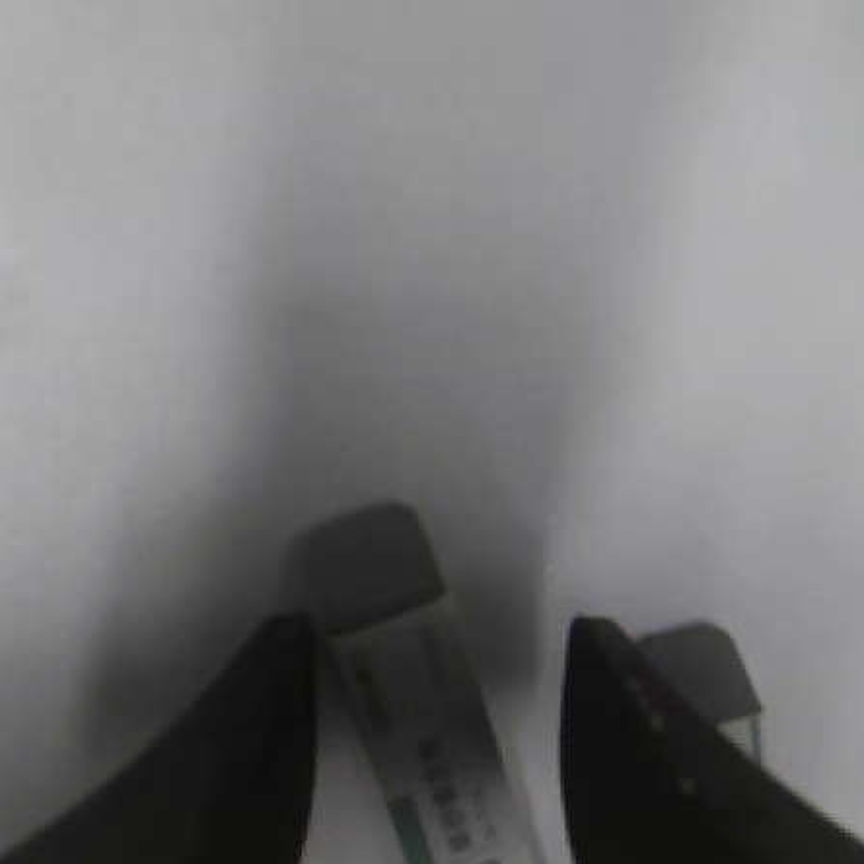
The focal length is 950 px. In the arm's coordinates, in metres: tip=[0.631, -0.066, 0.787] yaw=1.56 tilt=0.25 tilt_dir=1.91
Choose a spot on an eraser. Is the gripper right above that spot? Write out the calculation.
Eraser: pixel (429, 748)
Where the gripper would land: (436, 684)
Error right in the image ≈ -0.001 m
Error up in the image ≈ -0.007 m
Image right, in the arm's axes = (cos(yaw), sin(yaw)) = (cos(1.56), sin(1.56)) = (0.011, 1.000)
Image up, in the arm's axes = (-sin(yaw), cos(yaw)) = (-1.000, 0.011)
Move = error right · image right + error up · image up = -0.001 · (0.011, 1.000) + (-0.007) · (-1.000, 0.011) = (0.007, -0.001) m
New position = tip + move = (0.631, -0.066) + (0.007, -0.001) = (0.638, -0.067) m
Distance to move = √(0.007² + (-0.001)²) = 0.007 m
Lined up (within 0.02 m)? 0.007 < 0.02, so yes
